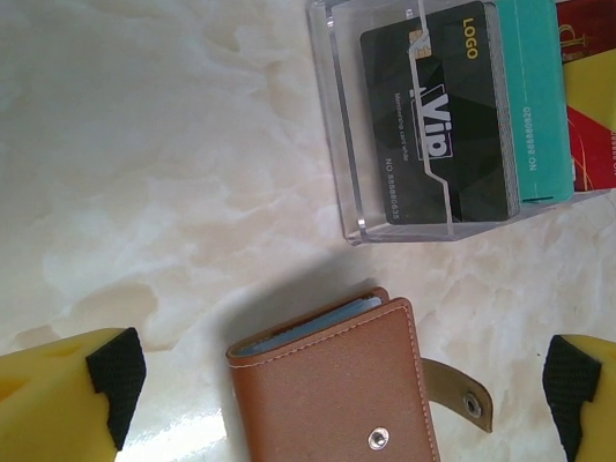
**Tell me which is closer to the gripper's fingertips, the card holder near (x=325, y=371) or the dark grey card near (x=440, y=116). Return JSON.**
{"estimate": "card holder"}

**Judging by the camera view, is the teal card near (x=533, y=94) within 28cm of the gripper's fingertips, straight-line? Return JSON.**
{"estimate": true}

